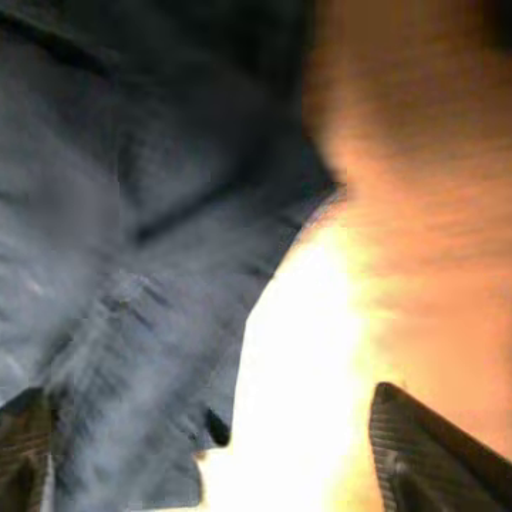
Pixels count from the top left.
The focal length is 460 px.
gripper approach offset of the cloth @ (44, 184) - 7 cm.
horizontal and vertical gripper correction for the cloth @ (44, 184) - Left: 5 cm / up: 3 cm.
